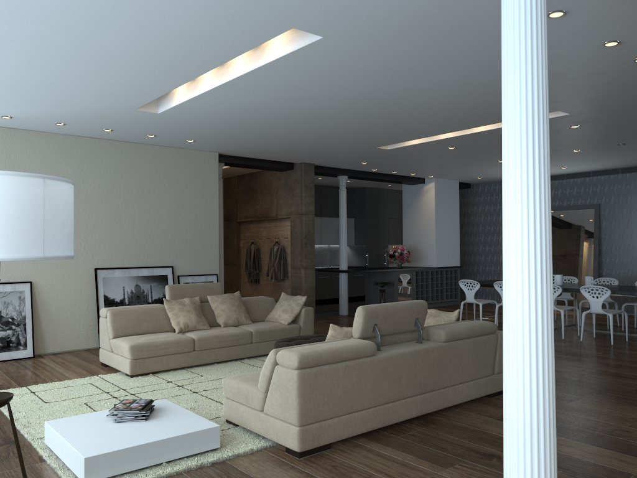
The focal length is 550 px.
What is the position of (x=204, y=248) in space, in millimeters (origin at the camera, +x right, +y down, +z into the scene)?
(-1852, 156, 8950)

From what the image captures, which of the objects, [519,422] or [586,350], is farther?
[586,350]

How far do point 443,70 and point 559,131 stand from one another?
11.5 feet

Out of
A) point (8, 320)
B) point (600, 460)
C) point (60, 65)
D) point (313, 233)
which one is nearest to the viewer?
point (600, 460)

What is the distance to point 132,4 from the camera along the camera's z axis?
3600 mm

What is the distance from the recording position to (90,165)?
782cm

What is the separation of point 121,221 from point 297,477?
5.73 m

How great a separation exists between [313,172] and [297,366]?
7.09 m

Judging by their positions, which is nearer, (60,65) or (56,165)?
(60,65)

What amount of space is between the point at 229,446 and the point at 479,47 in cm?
359

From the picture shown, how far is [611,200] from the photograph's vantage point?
37.7 feet

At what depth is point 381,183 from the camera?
1386 centimetres

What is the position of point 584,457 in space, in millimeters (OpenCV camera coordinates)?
(1759, 1446, 3649)

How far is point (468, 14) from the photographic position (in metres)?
3.79

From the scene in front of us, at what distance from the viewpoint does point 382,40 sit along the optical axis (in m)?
4.25

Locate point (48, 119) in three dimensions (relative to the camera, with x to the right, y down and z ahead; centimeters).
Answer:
(-330, -146, 673)

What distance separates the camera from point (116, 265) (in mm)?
8030

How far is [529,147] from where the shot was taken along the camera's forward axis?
1.95 meters

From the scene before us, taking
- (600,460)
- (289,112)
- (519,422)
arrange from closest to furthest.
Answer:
(519,422) < (600,460) < (289,112)

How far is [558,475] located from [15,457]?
354cm

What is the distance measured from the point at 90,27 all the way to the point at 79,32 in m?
0.15

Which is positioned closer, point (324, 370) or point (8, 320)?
point (324, 370)

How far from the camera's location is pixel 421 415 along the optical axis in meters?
4.59
